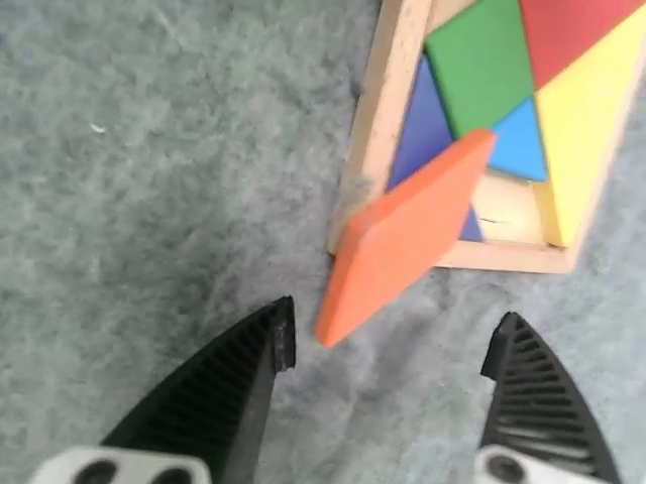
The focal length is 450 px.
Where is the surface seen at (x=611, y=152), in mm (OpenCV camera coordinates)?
(111, -36, 183)

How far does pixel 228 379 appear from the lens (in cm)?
9.6

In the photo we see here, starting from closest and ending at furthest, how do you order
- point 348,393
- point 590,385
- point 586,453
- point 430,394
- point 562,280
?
point 586,453 < point 348,393 < point 430,394 < point 562,280 < point 590,385

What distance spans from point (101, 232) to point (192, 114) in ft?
0.108

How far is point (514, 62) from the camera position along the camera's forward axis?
0.140 metres

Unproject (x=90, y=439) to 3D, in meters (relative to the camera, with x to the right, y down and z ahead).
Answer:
(-0.060, 0.049, 0.112)

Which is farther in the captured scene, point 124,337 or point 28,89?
point 124,337

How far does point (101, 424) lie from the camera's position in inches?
4.44

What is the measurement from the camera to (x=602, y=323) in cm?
25.3

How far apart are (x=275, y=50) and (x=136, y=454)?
8.9 centimetres

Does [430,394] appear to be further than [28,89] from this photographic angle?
Yes

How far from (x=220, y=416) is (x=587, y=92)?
16.2 centimetres

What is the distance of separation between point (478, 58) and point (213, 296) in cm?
10.1

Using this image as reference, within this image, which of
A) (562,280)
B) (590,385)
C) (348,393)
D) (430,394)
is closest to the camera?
(348,393)

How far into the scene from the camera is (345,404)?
0.159 meters

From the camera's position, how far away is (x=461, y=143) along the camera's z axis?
12.9 cm

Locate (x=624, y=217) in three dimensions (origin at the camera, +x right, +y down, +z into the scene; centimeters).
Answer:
(14.6, -1.3, 23.0)

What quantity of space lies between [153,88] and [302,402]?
102mm

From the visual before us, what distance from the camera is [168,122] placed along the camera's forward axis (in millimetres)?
101

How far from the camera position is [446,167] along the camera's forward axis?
0.403 ft

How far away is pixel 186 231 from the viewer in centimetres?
11.0
